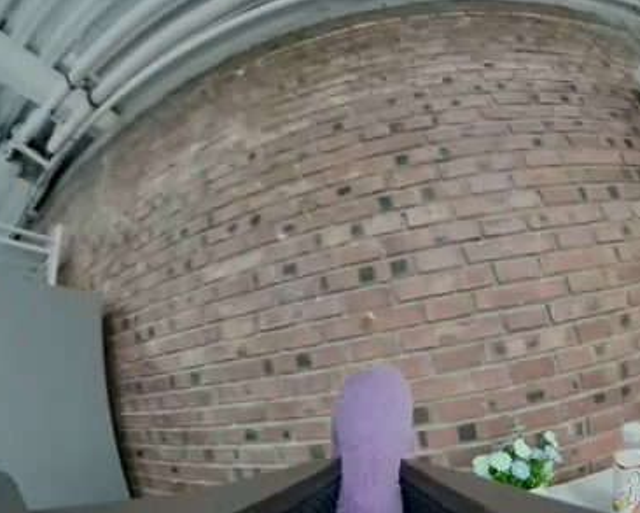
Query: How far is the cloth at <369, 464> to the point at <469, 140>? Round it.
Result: 82 centimeters
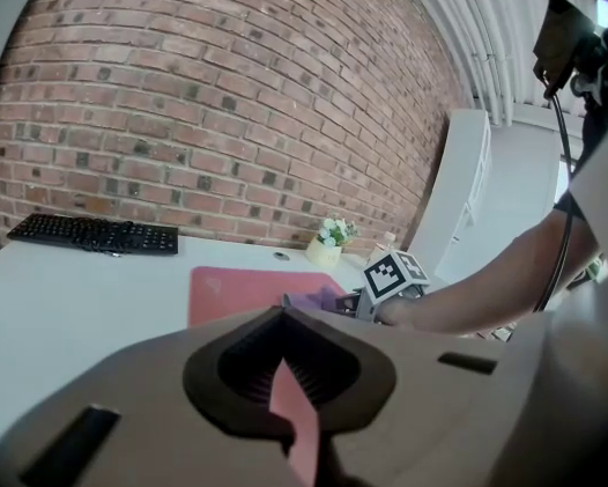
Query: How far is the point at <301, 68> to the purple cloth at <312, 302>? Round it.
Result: 68 centimeters
